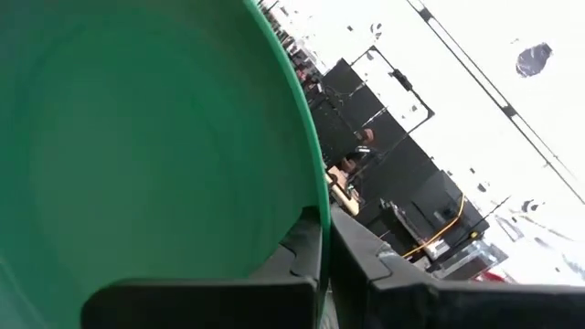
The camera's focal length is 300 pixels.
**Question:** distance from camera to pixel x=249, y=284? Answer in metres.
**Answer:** 0.035 metres, roughly.

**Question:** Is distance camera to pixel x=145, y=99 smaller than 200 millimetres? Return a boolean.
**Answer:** true

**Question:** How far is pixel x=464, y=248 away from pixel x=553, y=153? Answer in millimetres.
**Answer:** About 1284 millimetres, straight-line.

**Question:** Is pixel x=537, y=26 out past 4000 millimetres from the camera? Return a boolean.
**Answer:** false

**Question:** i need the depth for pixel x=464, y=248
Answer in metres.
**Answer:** It's about 2.330 metres away.

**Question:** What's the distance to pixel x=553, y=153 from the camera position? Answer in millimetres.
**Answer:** That's 2635 millimetres.

